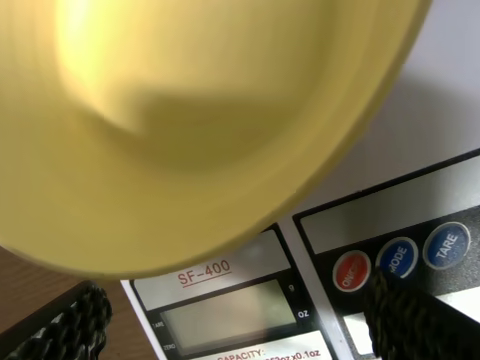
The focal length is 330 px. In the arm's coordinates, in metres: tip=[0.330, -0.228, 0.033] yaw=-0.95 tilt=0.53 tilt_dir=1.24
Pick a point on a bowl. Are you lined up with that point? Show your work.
Bowl: pixel (163, 131)
Where the gripper would land: (251, 274)
Gap right in the picture ≈ -0.025 m
Gap up in the picture ≈ 0.049 m
Picture right, in the arm's axes = (cos(yaw), sin(yaw)) = (cos(-0.95), sin(-0.95)) = (0.582, -0.813)
Picture up, in the arm's axes = (-sin(yaw), cos(yaw)) = (0.813, 0.582)
Move = gap right × picture right + gap up × picture up = -0.025 × (0.582, -0.813) + 0.049 × (0.813, 0.582) = (0.025, 0.049) m
New position = tip + move = (0.330, -0.228) + (0.025, 0.049) = (0.355, -0.179) m
Distance to move = √(0.025² + 0.049²) = 0.055 m
Lined up (within 0.02 m)? 0.055 ≥ 0.02, so no
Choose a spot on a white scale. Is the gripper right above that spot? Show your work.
White scale: pixel (472, 111)
Where the gripper would land: (251, 274)
Gap right in the picture ≈ 0.064 m
Gap up in the picture ≈ 0.054 m
Picture right, in the arm's axes = (cos(yaw), sin(yaw)) = (cos(-0.95), sin(-0.95)) = (0.582, -0.813)
Picture up, in the arm's axes = (-sin(yaw), cos(yaw)) = (0.813, 0.582)
Move = gap right × picture right + gap up × picture up = 0.064 × (0.582, -0.813) + 0.054 × (0.813, 0.582) = (0.081, -0.021) m
New position = tip + move = (0.330, -0.228) + (0.081, -0.021) = (0.411, -0.249) m
Distance to move = √(0.081² + (-0.021)²) = 0.084 m
Lined up (within 0.02 m)? 0.084 ≥ 0.02, so no
